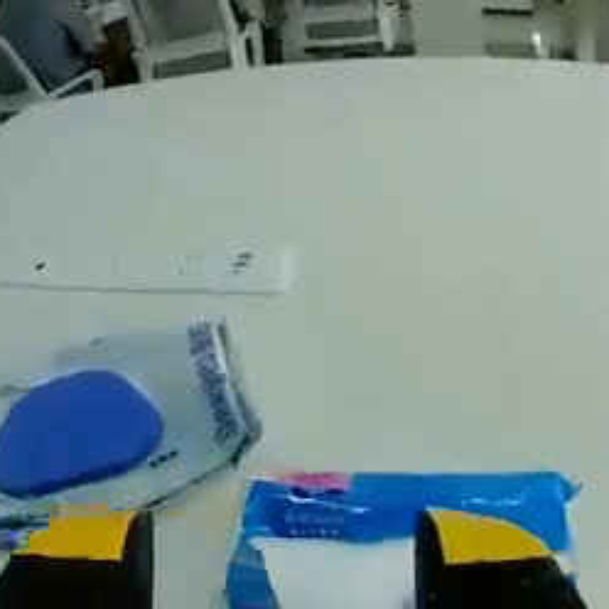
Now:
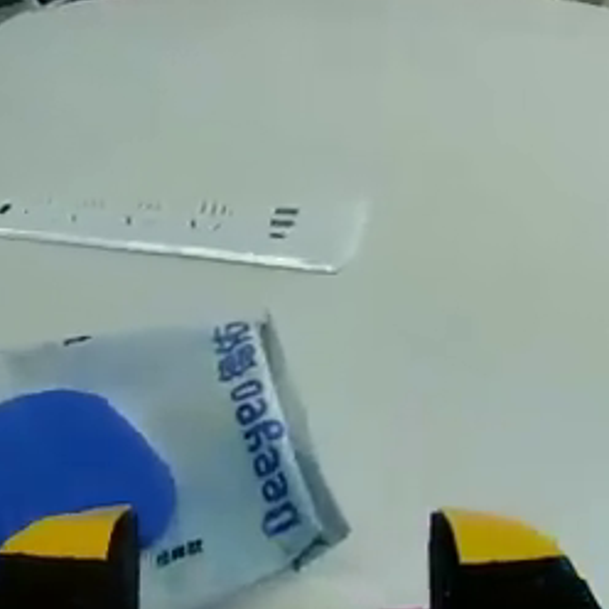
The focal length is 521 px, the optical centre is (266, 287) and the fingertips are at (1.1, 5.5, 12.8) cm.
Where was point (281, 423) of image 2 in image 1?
[226, 375]
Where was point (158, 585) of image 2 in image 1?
[148, 480]
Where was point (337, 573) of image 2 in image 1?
[264, 468]
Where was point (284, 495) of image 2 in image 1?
[227, 416]
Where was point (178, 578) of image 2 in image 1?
[161, 474]
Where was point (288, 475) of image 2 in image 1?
[229, 404]
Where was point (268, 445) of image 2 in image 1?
[218, 388]
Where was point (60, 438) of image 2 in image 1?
[88, 401]
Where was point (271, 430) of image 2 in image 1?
[220, 379]
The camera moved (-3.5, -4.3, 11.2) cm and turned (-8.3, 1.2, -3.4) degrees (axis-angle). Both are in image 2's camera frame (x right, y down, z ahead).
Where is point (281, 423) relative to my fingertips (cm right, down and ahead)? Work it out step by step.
Same point in image 1: (226, 375)
Lens distortion: small
Without the rotation = (226, 375) rotated by (8.3, -1.2, 3.4) degrees = (213, 296)
Shift in y = 296 - 423 = -127 px
Pixels from centre = 296 - 287 = 9 px
Depth = (focal length · move down - pixels from centre · move ahead) / shift = (521 · (-4.3) - 9 · 11.2) / (-127) = (-2240.3 - 100.8) / (-127) = -2341.1 / (-127) = 18.4 cm
Right of the camera = (x - centre x) · depth / focal length = (281 - 266) · 18.4 / 521 = 0.5 cm
Down from the camera = (y - centre y) · depth / focal length = (423 - 287) · 18.4 / 521 = 4.8 cm
Offset = (right, down, depth) - fingertips = (0.5, 4.8, 18.4) - (1.1, 5.5, 12.8) = (-0.6, -0.7, 5.6) cm
Between the fingers? no
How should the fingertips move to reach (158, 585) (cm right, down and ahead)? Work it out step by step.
Same point in image 1: (148, 480)
Lens distortion: too large to triangulate
Estimated depth ≈ 15.5 cm
Right of the camera ≈ -3.7 cm
Down from the camera ≈ 10.2 cm
Offset = (right, down, depth) - fingertips = (-3.7, 10.2, 15.5) - (1.1, 5.5, 12.8) = (-4.8, 4.7, 2.7) cm
Between the fingers? no
